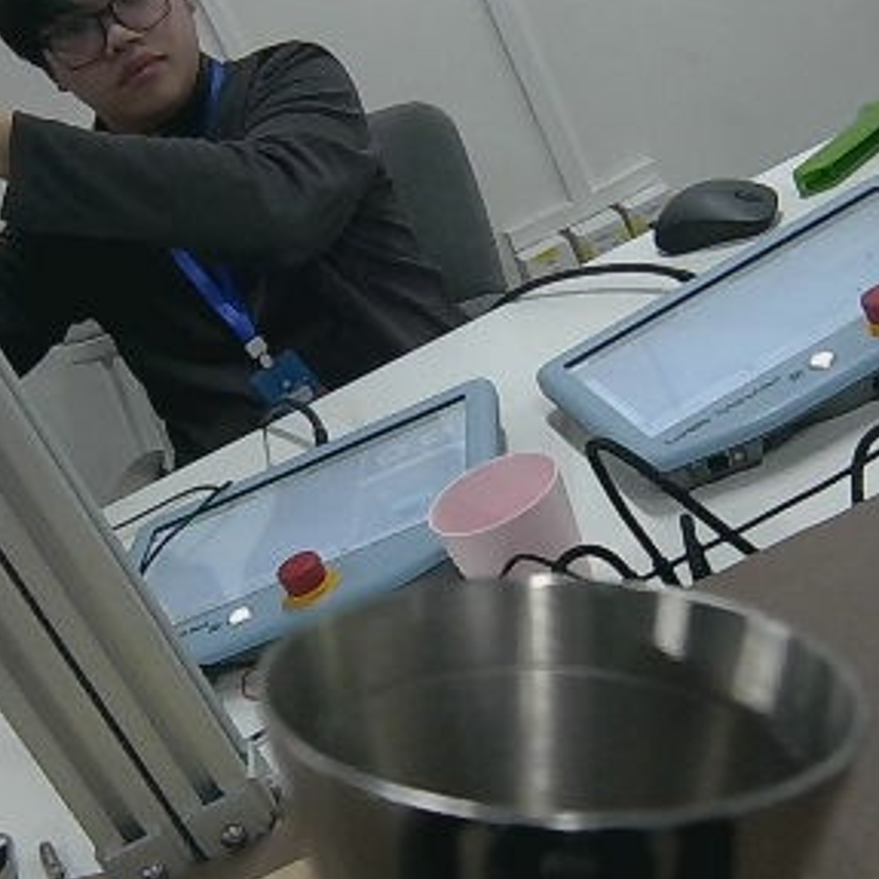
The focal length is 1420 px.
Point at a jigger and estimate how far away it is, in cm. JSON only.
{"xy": [562, 785], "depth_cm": 17.2}
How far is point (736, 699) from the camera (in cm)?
17.0
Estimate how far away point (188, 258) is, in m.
1.48
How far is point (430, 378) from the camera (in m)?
1.15
